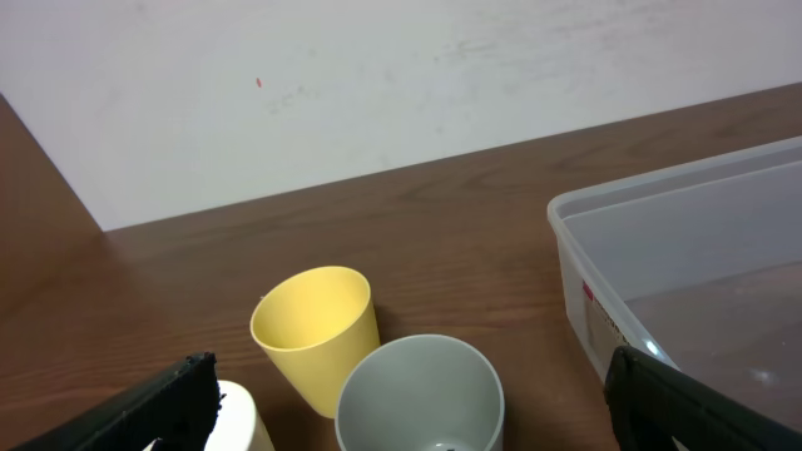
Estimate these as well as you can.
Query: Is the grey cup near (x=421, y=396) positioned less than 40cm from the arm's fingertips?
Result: yes
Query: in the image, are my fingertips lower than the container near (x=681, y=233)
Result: yes
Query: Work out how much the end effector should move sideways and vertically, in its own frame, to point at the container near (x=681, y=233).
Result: 19.4cm right, 5.7cm down
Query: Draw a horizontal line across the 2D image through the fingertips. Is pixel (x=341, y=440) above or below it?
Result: below
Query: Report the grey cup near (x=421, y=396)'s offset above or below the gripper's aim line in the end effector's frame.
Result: 12.4cm down
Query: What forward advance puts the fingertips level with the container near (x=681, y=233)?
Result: 18.2cm
